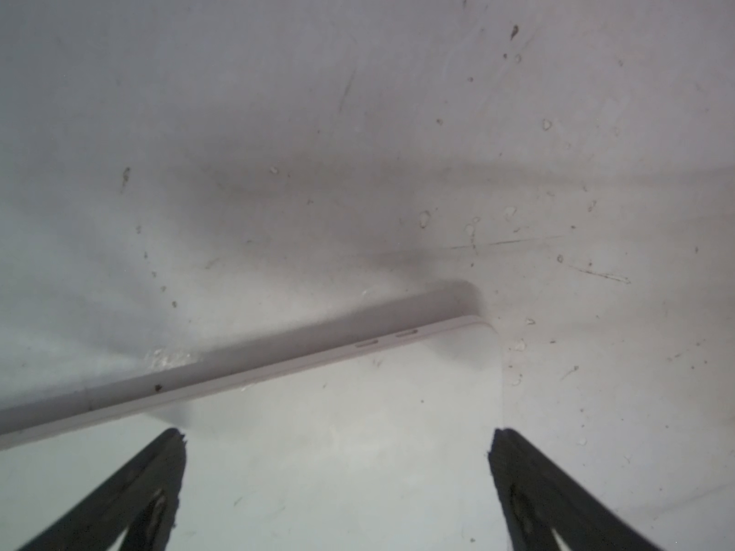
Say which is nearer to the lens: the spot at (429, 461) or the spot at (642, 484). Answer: the spot at (429, 461)
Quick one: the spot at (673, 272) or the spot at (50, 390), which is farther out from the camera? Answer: the spot at (673, 272)
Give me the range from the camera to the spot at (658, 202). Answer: approximately 13.1 centimetres
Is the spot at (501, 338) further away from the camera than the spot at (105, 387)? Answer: yes
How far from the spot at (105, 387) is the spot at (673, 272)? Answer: approximately 22.8 centimetres
